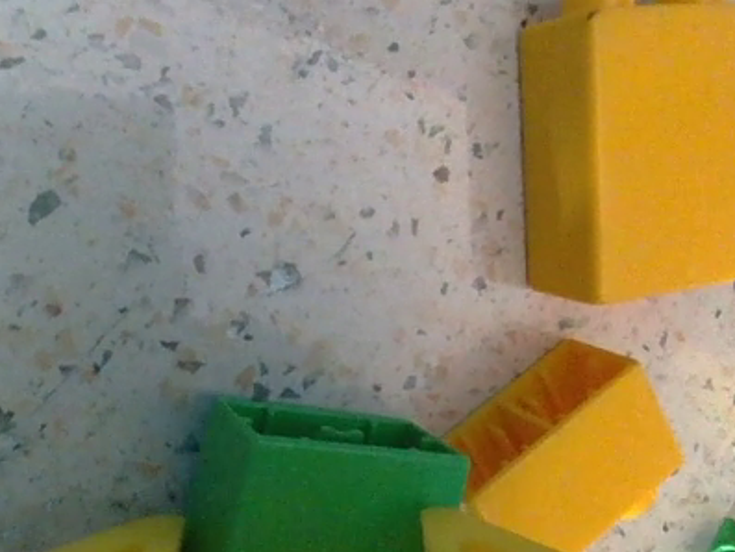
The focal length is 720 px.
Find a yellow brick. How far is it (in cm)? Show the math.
Pixel: (648, 99)
Edges: (647, 3), (653, 292)
Size in the image = sqrt((653 - 647)^2 + (292 - 3)^2) = 289 px
Real size: about 3.8 cm
Depth = focal length * real size / size in the image = 720 * 3.8 / 289 = 9.5 cm
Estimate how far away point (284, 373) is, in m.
0.100
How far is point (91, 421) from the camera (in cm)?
9.3
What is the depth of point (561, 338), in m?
0.113
